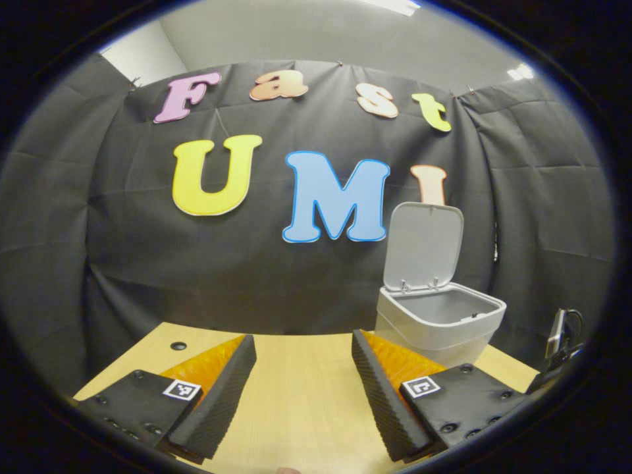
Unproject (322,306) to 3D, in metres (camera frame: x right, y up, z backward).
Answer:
(0.027, -0.270, -0.687)

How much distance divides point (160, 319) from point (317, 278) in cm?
64.2

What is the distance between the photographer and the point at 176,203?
58.2cm

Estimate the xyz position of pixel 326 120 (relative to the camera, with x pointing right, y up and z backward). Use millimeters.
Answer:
(44, 460, -634)

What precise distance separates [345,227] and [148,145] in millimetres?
832

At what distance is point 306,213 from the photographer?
0.63 m

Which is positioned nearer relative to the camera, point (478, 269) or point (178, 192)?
point (178, 192)

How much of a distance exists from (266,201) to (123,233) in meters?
0.58

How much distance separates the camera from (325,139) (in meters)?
0.64

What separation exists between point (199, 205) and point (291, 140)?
383 millimetres

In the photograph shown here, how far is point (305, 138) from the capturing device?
0.62m

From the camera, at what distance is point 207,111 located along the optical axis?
1.918 ft

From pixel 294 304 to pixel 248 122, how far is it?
728 mm

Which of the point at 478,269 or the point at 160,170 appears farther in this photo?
the point at 478,269

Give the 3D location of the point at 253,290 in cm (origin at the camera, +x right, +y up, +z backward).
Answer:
(-20.1, -19.9, -64.5)

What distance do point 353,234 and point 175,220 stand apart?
59.4 cm

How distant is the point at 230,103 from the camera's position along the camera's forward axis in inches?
23.18

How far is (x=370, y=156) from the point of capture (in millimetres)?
663

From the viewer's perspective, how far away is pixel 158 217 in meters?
0.58

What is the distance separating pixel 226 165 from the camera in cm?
61.1
